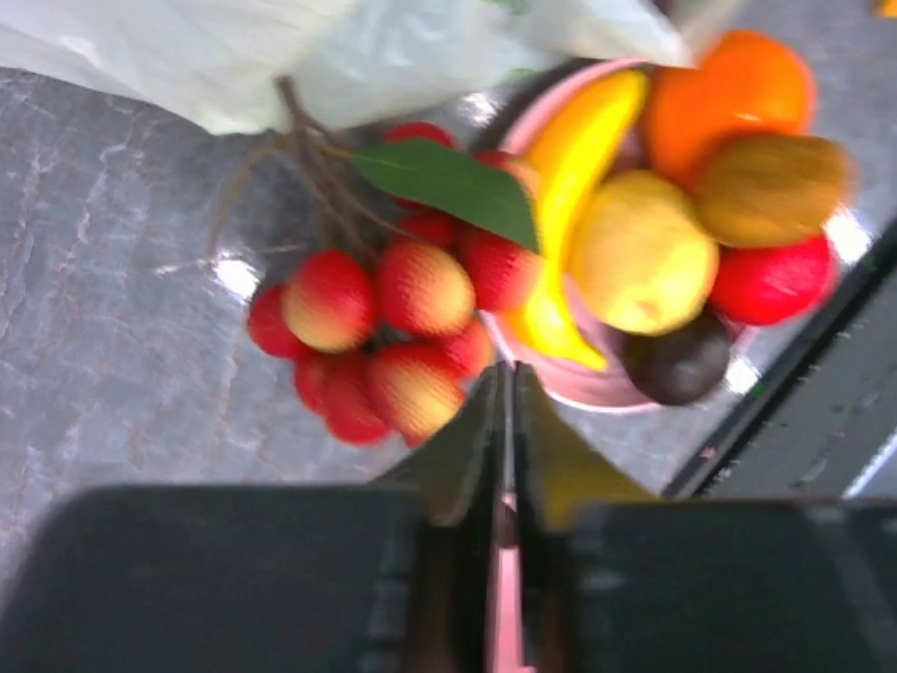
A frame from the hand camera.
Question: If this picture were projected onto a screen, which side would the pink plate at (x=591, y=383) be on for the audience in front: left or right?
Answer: right

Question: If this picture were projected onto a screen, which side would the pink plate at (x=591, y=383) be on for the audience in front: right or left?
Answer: right

